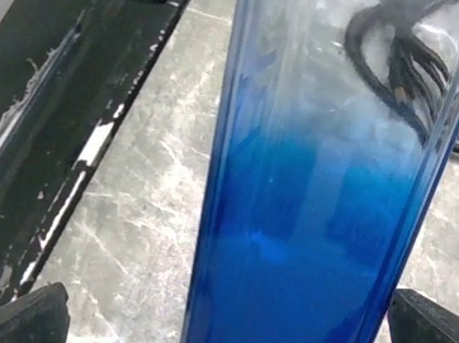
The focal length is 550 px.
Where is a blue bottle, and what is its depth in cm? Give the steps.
Position in the image: (331, 151)
Edge pixels: (209, 175), (407, 254)
Size in pixels = √((407 − 209)² + (254 − 175)²) = 213 px
Actual size ≈ 5.8 cm
Depth = focal length × actual size / size in pixels = 550 × 5.8 / 213 = 15.0 cm
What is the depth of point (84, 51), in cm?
38.0
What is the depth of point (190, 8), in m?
0.389
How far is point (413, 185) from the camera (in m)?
0.134
